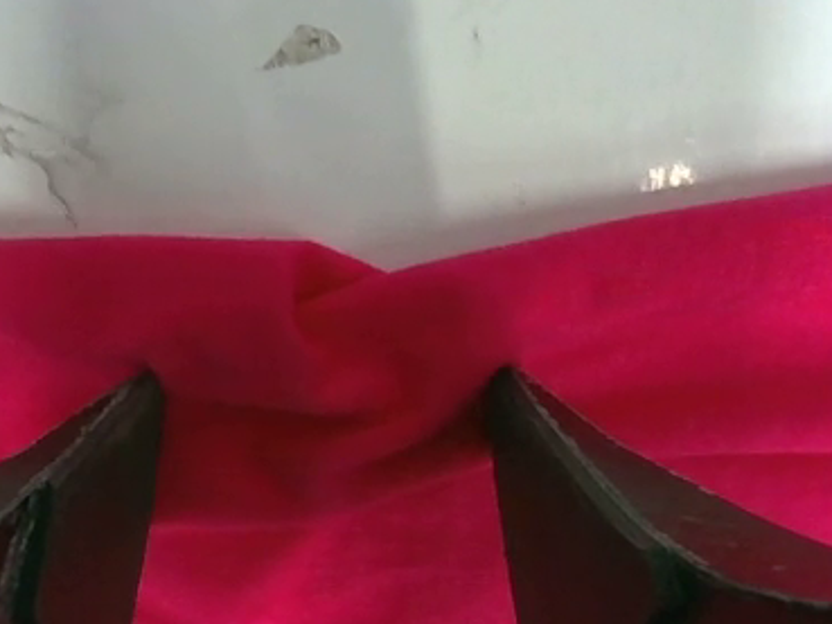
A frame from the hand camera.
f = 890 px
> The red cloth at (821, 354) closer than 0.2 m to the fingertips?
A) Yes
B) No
A)
